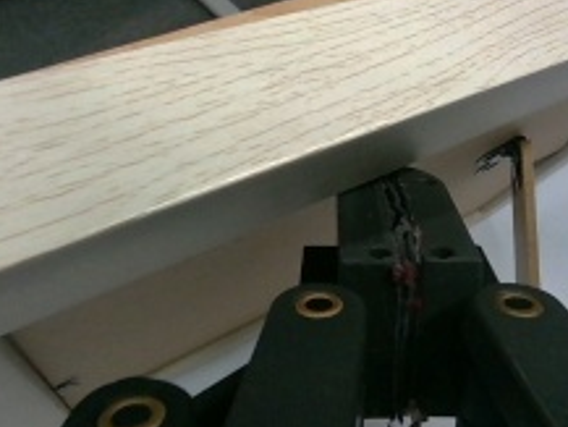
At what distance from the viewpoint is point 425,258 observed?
76mm

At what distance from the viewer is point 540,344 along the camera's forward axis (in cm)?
6.1

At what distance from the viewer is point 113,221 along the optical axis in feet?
0.216

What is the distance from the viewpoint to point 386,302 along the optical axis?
7.9 centimetres

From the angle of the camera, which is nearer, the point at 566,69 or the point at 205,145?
the point at 205,145

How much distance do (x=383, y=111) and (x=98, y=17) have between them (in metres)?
1.649

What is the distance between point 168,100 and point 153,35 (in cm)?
155.0

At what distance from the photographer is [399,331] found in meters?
0.079

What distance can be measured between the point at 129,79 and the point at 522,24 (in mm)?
67

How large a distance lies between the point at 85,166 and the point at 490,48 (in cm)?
6.5

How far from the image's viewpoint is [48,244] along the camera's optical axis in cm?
6.3

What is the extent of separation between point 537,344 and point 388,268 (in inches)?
0.92

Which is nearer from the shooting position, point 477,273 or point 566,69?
point 477,273

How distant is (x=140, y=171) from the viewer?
6.9 centimetres

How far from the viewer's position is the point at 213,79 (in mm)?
78

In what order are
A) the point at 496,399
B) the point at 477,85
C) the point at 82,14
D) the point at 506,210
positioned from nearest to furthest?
the point at 496,399, the point at 477,85, the point at 506,210, the point at 82,14

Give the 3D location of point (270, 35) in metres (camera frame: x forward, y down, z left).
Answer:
(0.084, -0.027, 0.002)

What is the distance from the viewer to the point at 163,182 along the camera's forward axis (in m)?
0.069

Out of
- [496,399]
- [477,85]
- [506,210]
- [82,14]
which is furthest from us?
[82,14]

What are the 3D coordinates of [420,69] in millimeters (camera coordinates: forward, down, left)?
(86, -22, -21)

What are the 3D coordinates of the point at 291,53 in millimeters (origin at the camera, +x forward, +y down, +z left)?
(83, -24, -1)

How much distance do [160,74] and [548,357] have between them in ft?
0.194
